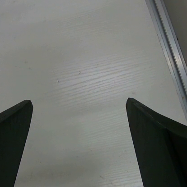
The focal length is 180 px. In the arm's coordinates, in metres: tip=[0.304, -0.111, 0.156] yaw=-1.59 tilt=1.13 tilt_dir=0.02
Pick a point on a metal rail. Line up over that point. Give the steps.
Metal rail: at (170, 47)
Where the gripper would land: (89, 113)
Error right in the picture ≈ 0.142 m
Error up in the picture ≈ 0.112 m
Picture right, in the arm's axes = (cos(yaw), sin(yaw)) = (cos(-1.59), sin(-1.59)) = (-0.019, -1.000)
Picture up, in the arm's axes = (-sin(yaw), cos(yaw)) = (1.000, -0.019)
Move = error right × picture right + error up × picture up = 0.142 × (-0.019, -1.000) + 0.112 × (1.000, -0.019) = (0.109, -0.144) m
New position = tip + move = (0.304, -0.111) + (0.109, -0.144) = (0.413, -0.255) m
Length of the move = √(0.109² + (-0.144)²) = 0.181 m
Lined up to begin with (within 0.02 m)? 0.181 ≥ 0.02, so no
